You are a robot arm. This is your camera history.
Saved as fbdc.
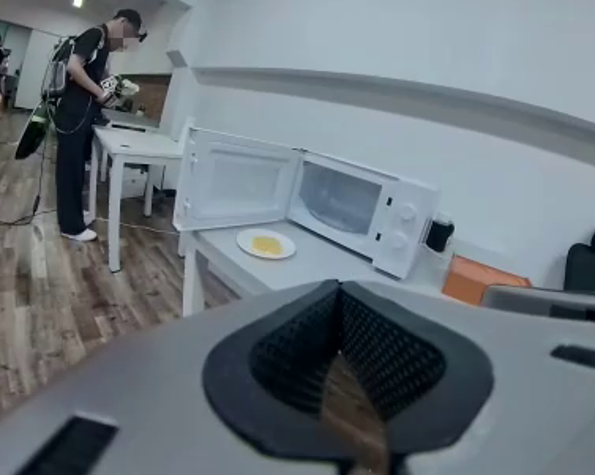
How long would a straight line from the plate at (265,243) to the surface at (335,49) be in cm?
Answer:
127.8cm
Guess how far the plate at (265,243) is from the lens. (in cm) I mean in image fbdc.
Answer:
64.5cm
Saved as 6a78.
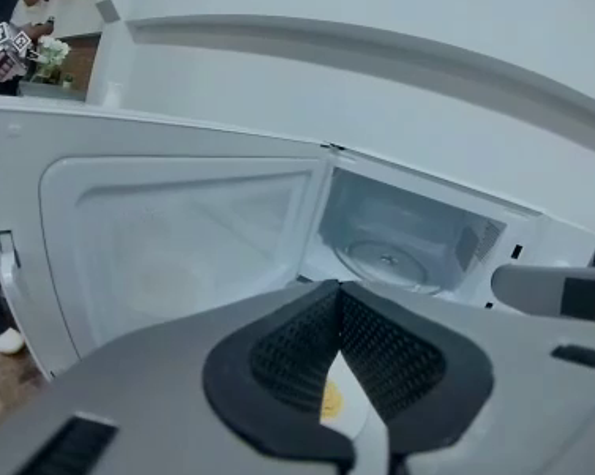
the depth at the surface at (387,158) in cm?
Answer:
31.7cm
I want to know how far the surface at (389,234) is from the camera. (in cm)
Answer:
61.7cm
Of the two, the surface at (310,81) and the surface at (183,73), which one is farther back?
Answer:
the surface at (183,73)
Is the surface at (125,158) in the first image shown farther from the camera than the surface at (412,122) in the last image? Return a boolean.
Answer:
true
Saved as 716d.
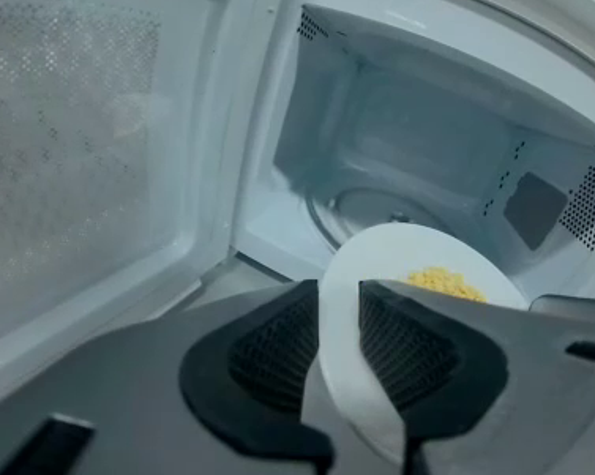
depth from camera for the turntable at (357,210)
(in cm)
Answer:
28.3cm
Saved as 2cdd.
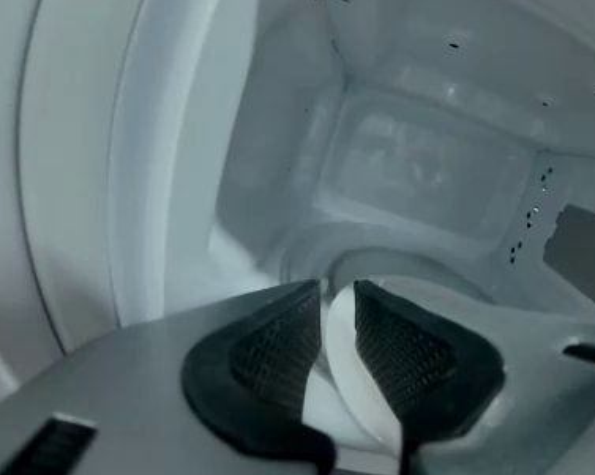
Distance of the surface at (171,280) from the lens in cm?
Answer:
8.3cm
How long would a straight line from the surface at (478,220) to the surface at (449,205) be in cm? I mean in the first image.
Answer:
17.6cm
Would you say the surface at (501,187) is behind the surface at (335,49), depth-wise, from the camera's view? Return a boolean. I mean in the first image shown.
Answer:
false
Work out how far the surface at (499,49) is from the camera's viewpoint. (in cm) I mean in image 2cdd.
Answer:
8.6cm
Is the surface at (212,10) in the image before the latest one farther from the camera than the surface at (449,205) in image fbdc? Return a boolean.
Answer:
false
